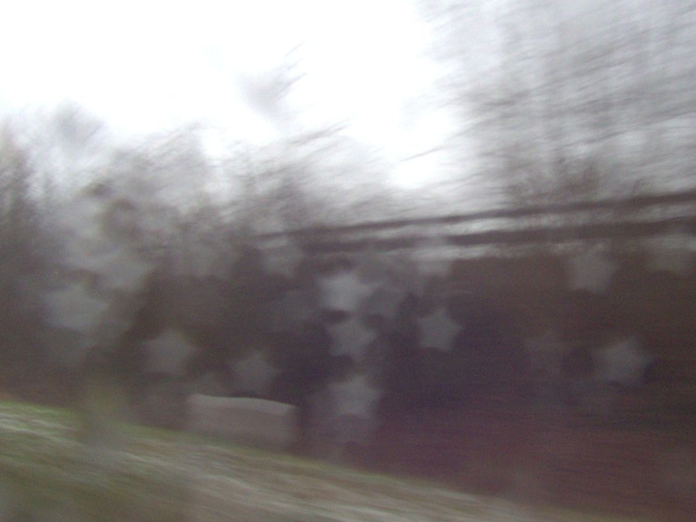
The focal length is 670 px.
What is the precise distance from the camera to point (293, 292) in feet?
39.4

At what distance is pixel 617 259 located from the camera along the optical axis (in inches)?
339

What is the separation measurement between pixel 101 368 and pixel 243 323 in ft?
23.1

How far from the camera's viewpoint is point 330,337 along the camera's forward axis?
11.3 m

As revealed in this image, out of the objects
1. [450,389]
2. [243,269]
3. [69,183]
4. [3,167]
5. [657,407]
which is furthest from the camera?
[3,167]

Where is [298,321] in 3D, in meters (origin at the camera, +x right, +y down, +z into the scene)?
(-0.86, 1.04, 11.78)

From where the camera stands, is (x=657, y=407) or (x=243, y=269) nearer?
(x=657, y=407)

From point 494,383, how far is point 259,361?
435 cm

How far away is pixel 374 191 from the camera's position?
12156 mm

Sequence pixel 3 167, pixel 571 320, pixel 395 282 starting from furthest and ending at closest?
1. pixel 3 167
2. pixel 395 282
3. pixel 571 320

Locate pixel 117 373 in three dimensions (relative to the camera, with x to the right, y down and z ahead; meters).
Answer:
(-6.09, 2.92, 17.94)

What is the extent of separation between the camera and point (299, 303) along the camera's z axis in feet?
39.1

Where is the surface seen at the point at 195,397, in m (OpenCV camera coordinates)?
(-3.21, 2.80, 14.10)

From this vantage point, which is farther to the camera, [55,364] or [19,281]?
[19,281]

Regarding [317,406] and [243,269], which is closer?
[317,406]

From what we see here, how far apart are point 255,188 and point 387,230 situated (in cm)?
500

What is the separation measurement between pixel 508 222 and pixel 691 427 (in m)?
4.75

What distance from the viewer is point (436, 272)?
37.0ft

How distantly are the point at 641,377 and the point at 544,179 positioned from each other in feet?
9.34

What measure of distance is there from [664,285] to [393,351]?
434 cm

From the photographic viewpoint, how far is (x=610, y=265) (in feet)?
26.1

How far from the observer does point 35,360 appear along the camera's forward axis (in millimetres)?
21340

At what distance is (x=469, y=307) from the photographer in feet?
37.9
